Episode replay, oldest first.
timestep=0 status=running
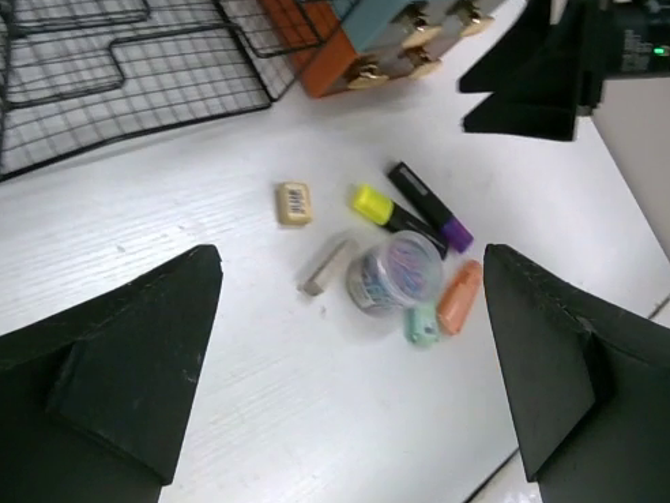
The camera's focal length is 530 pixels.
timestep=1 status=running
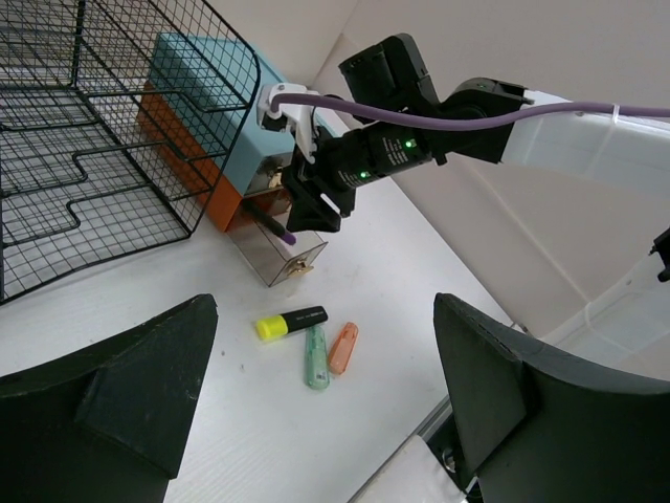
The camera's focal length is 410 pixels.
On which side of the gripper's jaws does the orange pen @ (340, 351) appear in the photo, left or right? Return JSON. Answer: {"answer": "right"}
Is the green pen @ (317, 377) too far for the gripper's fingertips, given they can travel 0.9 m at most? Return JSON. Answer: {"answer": false}
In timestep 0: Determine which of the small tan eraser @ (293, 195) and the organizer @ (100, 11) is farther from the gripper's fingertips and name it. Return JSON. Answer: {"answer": "organizer"}
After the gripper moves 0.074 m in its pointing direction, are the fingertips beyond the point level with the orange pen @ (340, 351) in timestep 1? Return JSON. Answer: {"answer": false}
